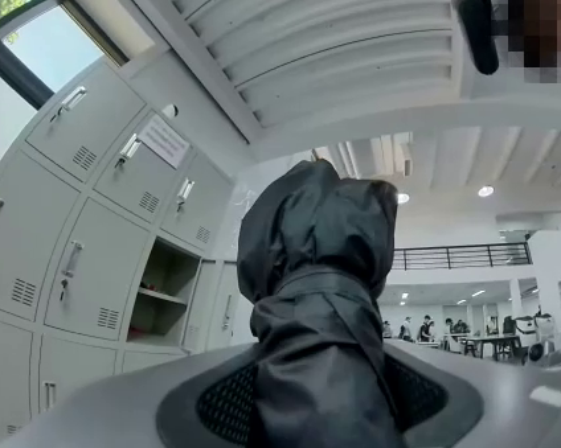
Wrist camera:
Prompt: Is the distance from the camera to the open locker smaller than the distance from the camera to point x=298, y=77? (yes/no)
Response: Yes

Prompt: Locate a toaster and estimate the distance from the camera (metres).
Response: I can't answer that: there isn't a toaster in the photo.

